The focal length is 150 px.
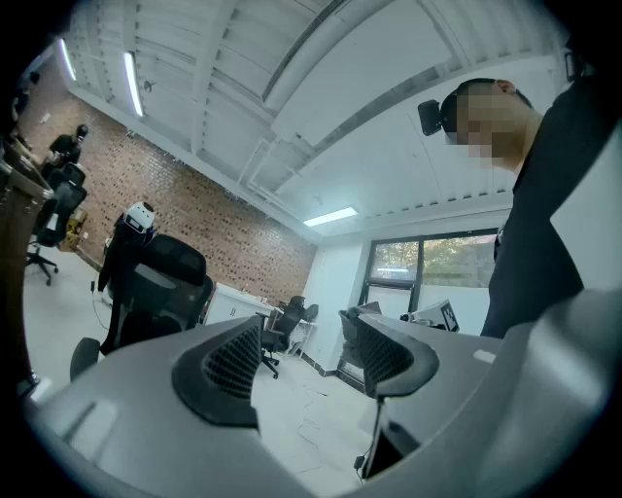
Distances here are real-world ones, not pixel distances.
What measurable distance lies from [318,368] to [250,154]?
3843mm

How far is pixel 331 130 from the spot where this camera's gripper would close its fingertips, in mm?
1564

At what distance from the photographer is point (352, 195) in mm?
2378

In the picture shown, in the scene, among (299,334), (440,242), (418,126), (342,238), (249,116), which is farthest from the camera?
(342,238)

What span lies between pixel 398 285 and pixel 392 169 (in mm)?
1786

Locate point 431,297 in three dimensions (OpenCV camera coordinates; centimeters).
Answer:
(180.3, 73.9, 179.2)

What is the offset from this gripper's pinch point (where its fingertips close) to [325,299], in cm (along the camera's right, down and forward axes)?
(25.5, 97.3, 274.4)

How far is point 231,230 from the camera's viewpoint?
2584 millimetres

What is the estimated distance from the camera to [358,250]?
281.7 centimetres

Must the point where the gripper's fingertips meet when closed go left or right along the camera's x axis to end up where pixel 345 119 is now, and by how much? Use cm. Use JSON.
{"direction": "right", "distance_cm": 28.1}

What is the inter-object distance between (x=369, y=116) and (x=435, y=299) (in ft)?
8.198

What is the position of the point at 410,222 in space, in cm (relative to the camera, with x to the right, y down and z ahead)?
(164.0, -43.0, 216.4)

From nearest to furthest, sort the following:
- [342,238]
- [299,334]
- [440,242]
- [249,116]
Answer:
[249,116]
[440,242]
[299,334]
[342,238]

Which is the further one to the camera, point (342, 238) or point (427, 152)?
point (342, 238)

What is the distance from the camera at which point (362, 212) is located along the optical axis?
2.709 meters

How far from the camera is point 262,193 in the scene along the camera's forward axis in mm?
2621

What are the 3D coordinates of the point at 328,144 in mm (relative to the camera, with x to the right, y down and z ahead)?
(205, -1252, 1555)

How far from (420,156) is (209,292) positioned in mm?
2347

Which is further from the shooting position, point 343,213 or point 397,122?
point 343,213

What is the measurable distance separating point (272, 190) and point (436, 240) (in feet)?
10.210

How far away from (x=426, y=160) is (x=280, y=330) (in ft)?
9.561

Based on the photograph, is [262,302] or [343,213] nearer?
[343,213]

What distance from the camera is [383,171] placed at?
1.732 metres

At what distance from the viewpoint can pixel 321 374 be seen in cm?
201.1

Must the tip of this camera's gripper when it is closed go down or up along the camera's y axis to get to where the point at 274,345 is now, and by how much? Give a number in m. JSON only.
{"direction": "down", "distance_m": 1.178}

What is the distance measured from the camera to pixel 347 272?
2744mm

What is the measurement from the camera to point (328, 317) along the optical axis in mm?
2574
